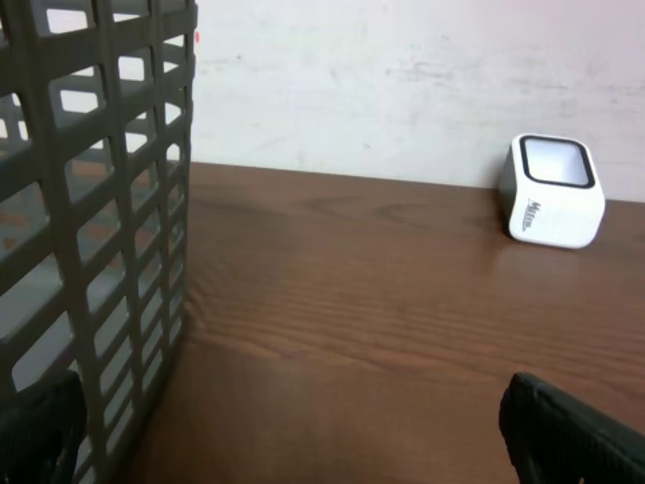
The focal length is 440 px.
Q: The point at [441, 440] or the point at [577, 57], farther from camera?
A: The point at [577, 57]
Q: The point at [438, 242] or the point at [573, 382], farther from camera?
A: The point at [438, 242]
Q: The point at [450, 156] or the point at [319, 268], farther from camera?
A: The point at [450, 156]
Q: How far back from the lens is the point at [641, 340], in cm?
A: ~37.1 centimeters
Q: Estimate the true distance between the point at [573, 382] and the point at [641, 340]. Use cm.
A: ~9.6 centimeters
